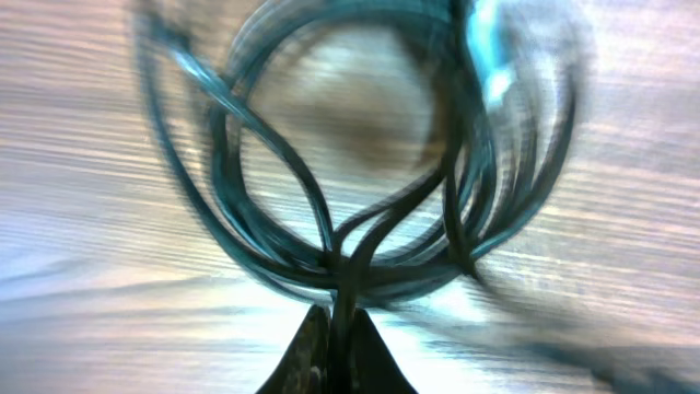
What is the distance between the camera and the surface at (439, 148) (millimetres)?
170 millimetres
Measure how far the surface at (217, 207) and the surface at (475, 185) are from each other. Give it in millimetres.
136 millimetres
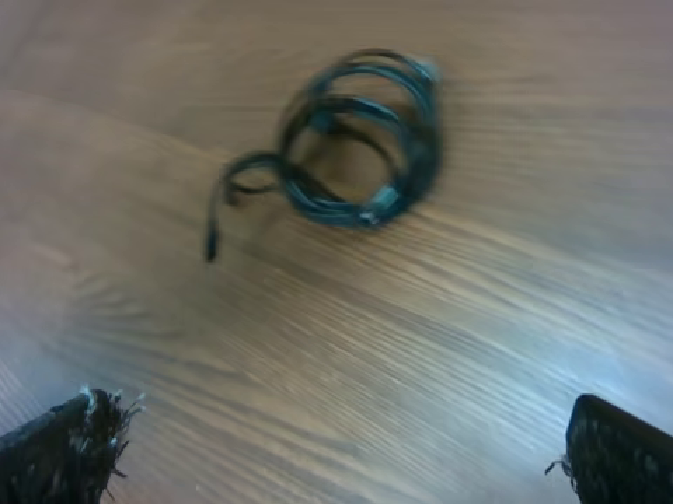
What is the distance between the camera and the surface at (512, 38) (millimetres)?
345 millimetres
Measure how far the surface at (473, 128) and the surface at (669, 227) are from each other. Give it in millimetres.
142 millimetres
